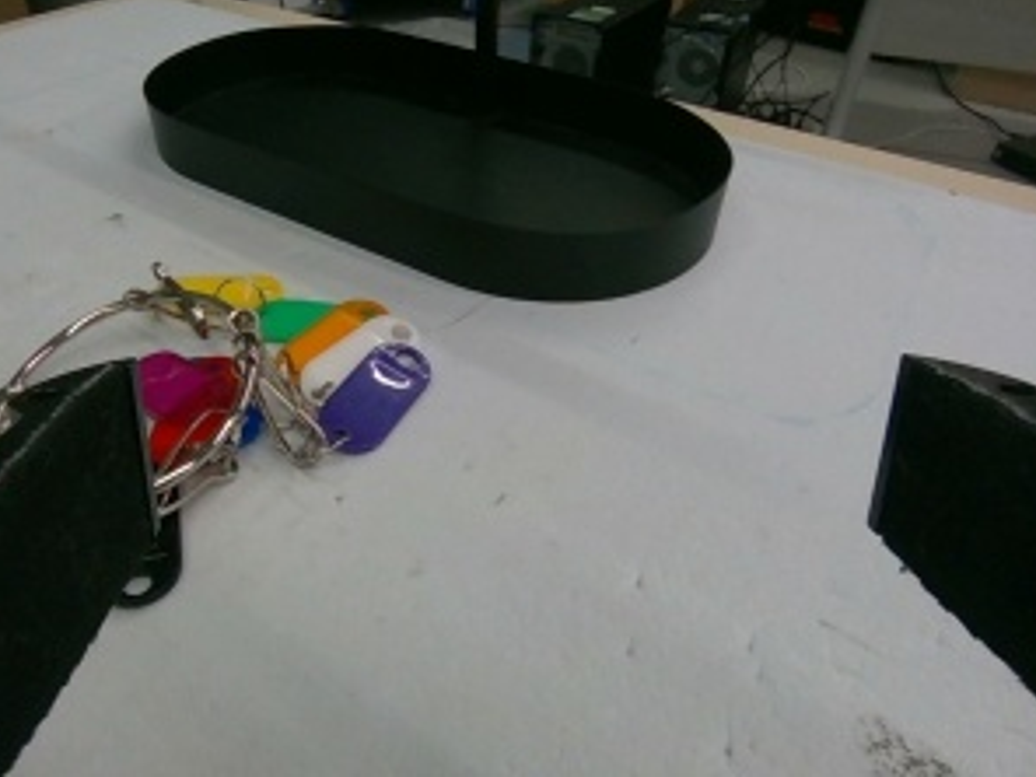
Q: Look at the purple tag at (365,404). Is the tray at (519,176) farther from the camera than that, or closer? Return JSON.
A: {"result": "farther"}
Q: Which way does the tray at (519,176) have to go in the picture to reach the purple tag at (365,404)? Up or down? Return JSON.
A: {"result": "down"}
Q: Locate the tray at (519,176) first; is the yellow tag at (243,292) on its left or right side in the image? Return JSON.
A: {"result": "left"}
Q: What displacement of the purple tag at (365,404), in camera-frame left/right, up/down and forward/back, would make it coincide with the yellow tag at (243,292)? Report lengths in meters. Positive means left and up and forward. Return JSON.
A: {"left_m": 0.049, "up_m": 0.038, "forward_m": 0.048}
Q: If the gripper fingers can only open to 0.049 m, is the purple tag at (365,404) narrow enough to fit between them? Return JSON.
A: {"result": true}
